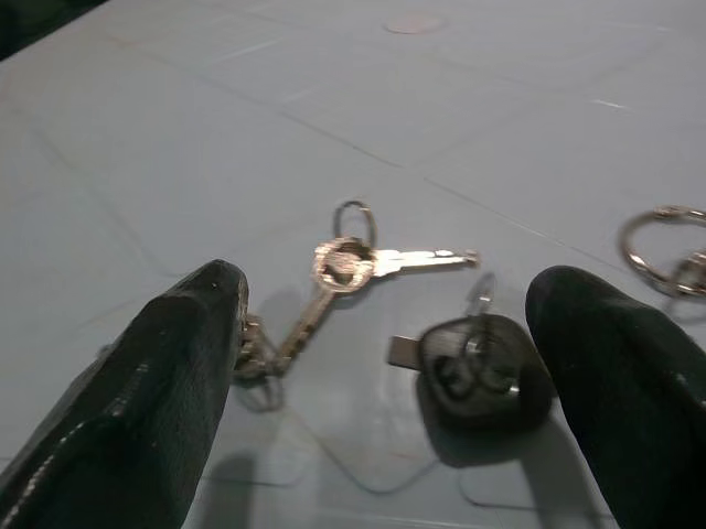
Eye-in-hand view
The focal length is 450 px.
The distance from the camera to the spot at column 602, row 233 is 14.9 centimeters.
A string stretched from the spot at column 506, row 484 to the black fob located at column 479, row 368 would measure 2.5 centimeters.
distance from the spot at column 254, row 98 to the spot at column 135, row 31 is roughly 26.0 centimeters
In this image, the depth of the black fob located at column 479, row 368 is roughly 10.5 centimeters.
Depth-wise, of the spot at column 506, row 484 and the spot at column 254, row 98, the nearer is the spot at column 506, row 484.
